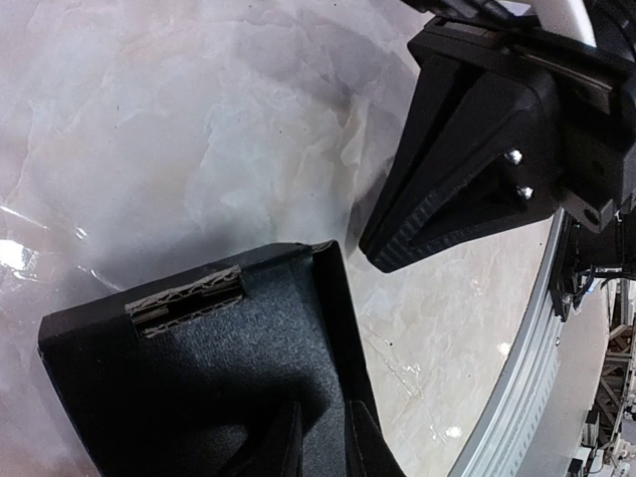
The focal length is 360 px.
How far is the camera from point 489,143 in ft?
0.314

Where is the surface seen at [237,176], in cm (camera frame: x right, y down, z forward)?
(-2.8, -2.1, 11.8)

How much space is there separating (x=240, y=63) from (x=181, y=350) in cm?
10.1

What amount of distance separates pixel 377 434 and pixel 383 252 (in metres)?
0.067

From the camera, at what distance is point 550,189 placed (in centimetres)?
11.4

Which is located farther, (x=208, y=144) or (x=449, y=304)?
(x=449, y=304)

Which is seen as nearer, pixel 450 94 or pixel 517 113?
pixel 517 113

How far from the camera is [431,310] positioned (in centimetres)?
18.2

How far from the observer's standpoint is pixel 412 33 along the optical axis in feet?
0.614

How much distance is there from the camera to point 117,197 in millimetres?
94

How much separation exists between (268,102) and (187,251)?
0.063 meters

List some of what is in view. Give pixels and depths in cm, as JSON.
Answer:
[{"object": "rail", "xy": [517, 398], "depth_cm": 26.2}, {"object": "paper box", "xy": [197, 369], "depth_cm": 8.0}]

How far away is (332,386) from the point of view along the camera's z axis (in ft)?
0.337

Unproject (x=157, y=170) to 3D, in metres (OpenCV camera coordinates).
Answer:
(-0.050, -0.021, 0.102)

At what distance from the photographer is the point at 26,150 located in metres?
0.076

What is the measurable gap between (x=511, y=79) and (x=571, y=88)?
0.078 ft

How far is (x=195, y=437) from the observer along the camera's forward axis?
0.078 metres

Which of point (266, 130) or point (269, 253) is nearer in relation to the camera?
point (269, 253)
